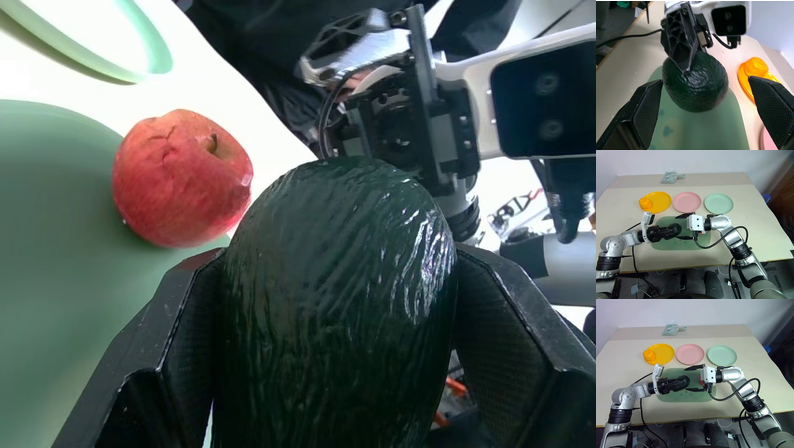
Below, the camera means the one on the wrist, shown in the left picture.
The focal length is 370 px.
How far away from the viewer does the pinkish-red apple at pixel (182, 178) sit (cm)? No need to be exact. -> Looking through the camera, the pinkish-red apple at pixel (182, 178) is about 18 centimetres away.
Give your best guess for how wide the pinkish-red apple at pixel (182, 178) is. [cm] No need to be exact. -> The real width of the pinkish-red apple at pixel (182, 178) is roughly 7 centimetres.
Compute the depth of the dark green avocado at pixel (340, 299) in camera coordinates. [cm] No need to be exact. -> The dark green avocado at pixel (340, 299) appears at a camera distance of 7 centimetres.
